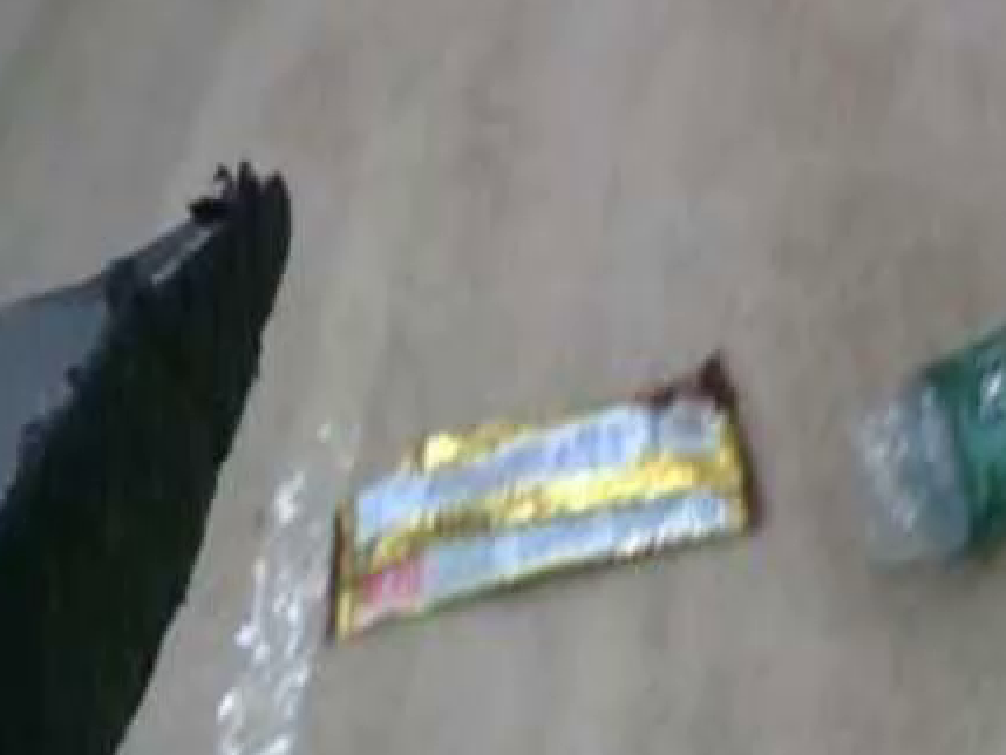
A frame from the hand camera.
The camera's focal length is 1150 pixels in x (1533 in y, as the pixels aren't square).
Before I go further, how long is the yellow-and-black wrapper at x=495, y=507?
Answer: Approximately 19.9cm
